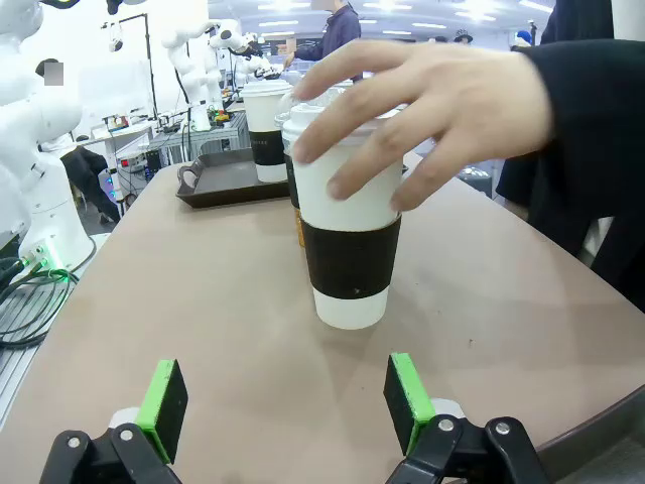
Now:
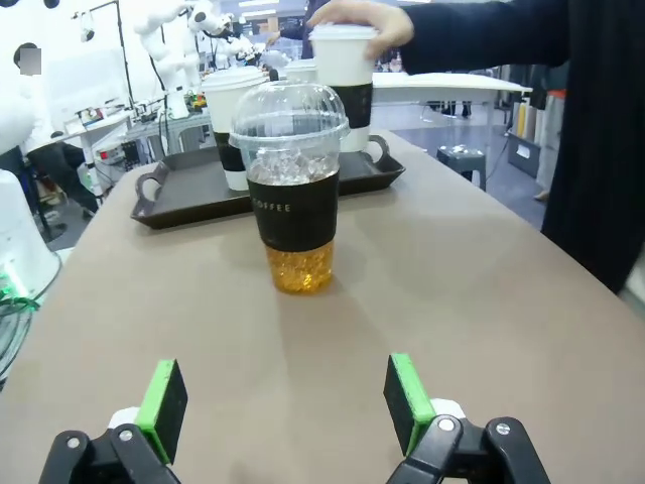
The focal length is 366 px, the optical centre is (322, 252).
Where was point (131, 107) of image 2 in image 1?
[155, 117]
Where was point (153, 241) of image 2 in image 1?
[192, 218]
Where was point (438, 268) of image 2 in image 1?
[430, 236]
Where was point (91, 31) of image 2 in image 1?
[119, 42]
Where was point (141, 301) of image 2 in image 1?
[188, 254]
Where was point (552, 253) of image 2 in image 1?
[527, 230]
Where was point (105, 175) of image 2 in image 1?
[126, 181]
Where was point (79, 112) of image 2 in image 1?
[105, 118]
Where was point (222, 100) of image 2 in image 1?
[258, 104]
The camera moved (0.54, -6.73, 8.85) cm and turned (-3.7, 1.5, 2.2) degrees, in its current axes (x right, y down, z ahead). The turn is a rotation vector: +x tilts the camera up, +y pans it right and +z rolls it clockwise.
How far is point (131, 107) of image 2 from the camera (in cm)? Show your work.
Match in image 1: (155, 117)
Lens distortion: too large to triangulate
Depth ≈ 212.5 cm
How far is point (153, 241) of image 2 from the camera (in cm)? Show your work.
Match in image 1: (192, 218)
Lens distortion: too large to triangulate
Depth ≈ 43.2 cm
